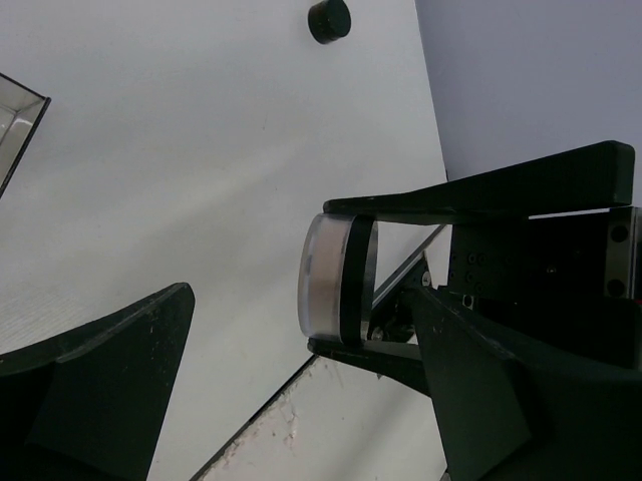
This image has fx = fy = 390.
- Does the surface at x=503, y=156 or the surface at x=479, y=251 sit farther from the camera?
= surface at x=503, y=156
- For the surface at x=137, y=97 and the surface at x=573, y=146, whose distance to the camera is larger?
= surface at x=573, y=146
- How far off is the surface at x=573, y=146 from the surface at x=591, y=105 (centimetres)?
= 6.7
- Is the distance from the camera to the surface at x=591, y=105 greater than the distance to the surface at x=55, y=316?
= yes
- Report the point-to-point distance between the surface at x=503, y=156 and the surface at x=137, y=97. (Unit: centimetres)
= 63.1
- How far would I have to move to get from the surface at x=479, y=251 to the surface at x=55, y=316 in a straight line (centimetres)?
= 30.8
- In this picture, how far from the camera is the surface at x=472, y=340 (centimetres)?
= 9.3
